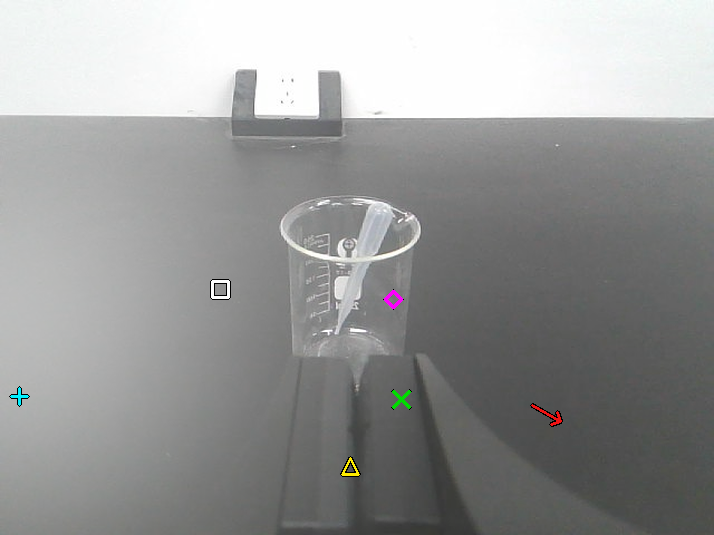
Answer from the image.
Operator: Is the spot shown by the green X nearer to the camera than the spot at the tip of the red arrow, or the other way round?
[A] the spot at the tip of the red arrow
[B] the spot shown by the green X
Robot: B
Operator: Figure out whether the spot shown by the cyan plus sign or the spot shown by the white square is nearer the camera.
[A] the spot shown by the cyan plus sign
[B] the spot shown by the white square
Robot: A
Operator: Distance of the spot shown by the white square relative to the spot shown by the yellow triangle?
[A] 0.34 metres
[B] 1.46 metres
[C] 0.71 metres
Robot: A
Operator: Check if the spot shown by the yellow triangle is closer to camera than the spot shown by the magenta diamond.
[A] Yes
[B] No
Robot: A
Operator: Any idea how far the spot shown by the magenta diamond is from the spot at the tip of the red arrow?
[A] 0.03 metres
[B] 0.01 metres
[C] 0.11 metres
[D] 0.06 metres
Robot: C
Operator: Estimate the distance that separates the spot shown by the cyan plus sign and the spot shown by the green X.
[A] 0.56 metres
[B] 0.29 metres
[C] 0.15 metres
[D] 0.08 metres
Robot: B
